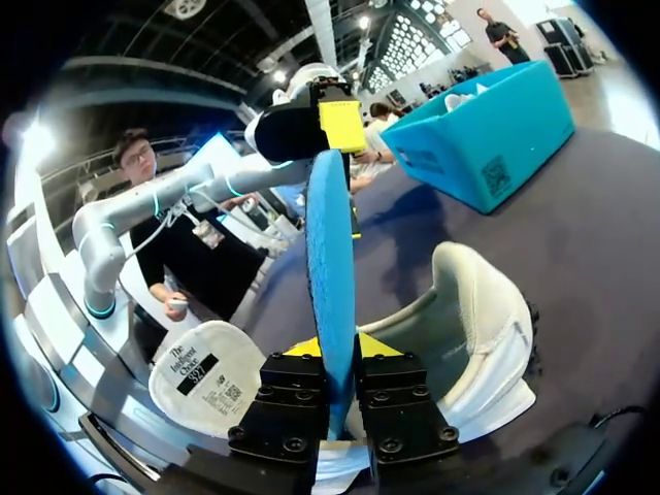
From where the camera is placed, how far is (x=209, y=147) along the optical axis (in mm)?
1477

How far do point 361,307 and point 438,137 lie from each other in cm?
24.9

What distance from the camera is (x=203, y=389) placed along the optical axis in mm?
95

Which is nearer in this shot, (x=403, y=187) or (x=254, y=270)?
(x=403, y=187)

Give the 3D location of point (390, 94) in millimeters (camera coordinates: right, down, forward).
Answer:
(1546, -5411, 5818)

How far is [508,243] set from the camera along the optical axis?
0.618 feet

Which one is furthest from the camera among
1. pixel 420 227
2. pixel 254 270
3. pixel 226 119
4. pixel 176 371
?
pixel 226 119

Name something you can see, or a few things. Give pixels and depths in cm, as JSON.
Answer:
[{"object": "sneaker", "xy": [469, 330], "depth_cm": 6.5}]

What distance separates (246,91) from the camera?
15.954ft

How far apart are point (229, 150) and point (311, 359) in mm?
2026

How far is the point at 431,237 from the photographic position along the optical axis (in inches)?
11.83

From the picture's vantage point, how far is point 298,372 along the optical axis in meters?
0.071

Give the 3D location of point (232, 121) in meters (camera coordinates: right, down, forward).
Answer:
(-3.545, -4.185, 5.255)

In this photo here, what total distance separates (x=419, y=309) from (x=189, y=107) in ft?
21.314

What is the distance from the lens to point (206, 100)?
3865mm

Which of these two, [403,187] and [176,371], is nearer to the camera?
[176,371]

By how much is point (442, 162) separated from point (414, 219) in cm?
12.5

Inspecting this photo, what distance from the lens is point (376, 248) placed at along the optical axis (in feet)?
1.295
